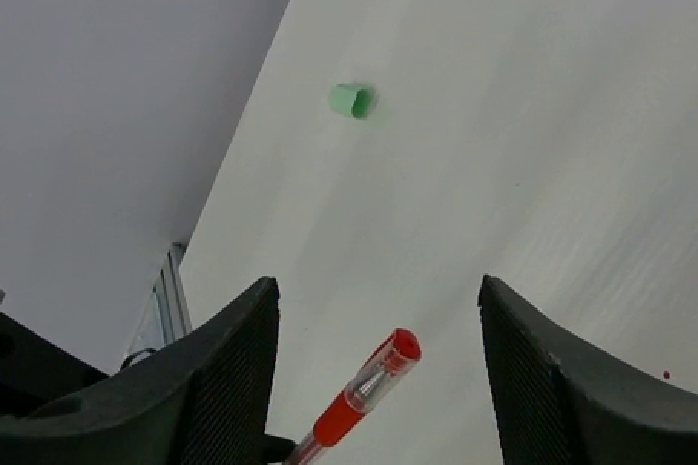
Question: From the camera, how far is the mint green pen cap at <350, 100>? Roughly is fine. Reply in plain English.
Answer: Looks like 443 mm.

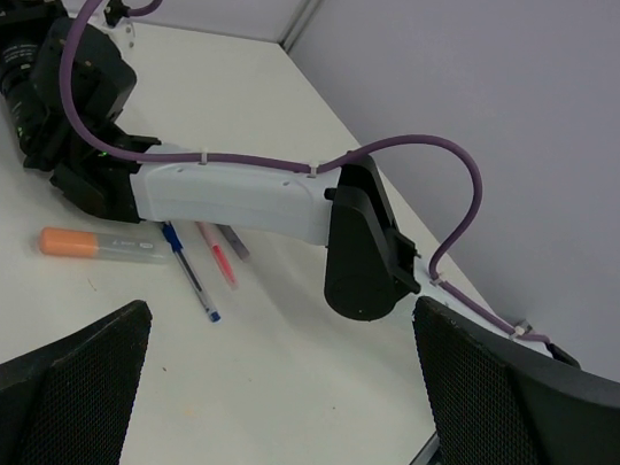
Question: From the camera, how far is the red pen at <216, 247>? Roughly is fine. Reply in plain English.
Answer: Looks like 492 mm.

